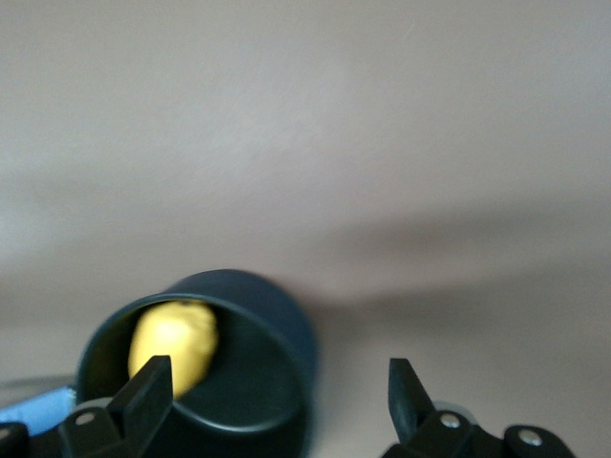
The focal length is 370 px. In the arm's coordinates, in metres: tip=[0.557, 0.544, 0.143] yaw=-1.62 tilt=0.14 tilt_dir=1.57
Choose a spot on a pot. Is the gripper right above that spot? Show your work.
Pot: at (248, 400)
Spot straight below the gripper: (318, 280)
Error right in the picture ≈ -0.064 m
Error up in the picture ≈ -0.109 m
Picture right, in the arm's axes = (cos(yaw), sin(yaw)) = (cos(-1.62), sin(-1.62)) = (-0.049, -0.999)
Picture up, in the arm's axes = (-sin(yaw), cos(yaw)) = (0.999, -0.049)
Move = error right · picture right + error up · picture up = -0.064 · (-0.049, -0.999) + (-0.109) · (0.999, -0.049) = (-0.106, 0.069) m
Goal = tip + move = (0.557, 0.544) + (-0.106, 0.069) = (0.451, 0.613) m
Distance to move = √((-0.106)² + 0.069²) = 0.126 m
Lined up (within 0.02 m)? 0.126 ≥ 0.02, so no
